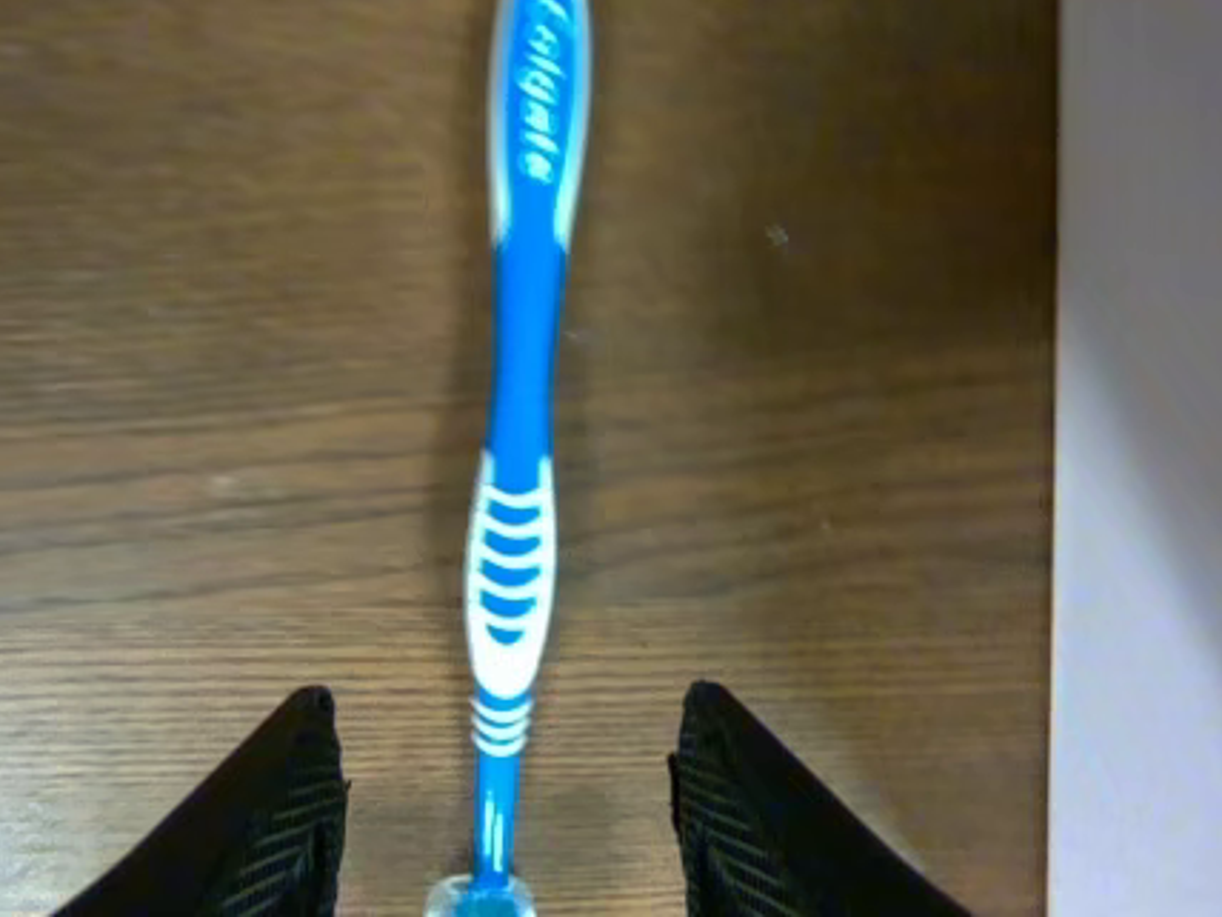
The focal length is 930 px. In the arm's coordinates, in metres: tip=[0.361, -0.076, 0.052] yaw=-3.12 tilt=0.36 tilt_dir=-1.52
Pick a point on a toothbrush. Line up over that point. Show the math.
Toothbrush: pixel (543, 15)
Going straight down, the gripper lands at: (513, 582)
Gap right in the picture ≈ 0.003 m
Gap up in the picture ≈ 0.087 m
Picture right, in the arm's axes = (cos(yaw), sin(yaw)) = (cos(-3.12), sin(-3.12)) = (-1.000, -0.022)
Picture up, in the arm's axes = (-sin(yaw), cos(yaw)) = (0.022, -1.000)
Move = gap right · picture right + gap up · picture up = 0.003 · (-1.000, -0.022) + 0.087 · (0.022, -1.000) = (-0.001, -0.087) m
Target = tip + move = (0.361, -0.076) + (-0.001, -0.087) = (0.360, -0.163) m
Length of the move = √((-0.001)² + (-0.087)²) = 0.087 m
Already lined up (within 0.02 m)? 0.087 ≥ 0.02, so no
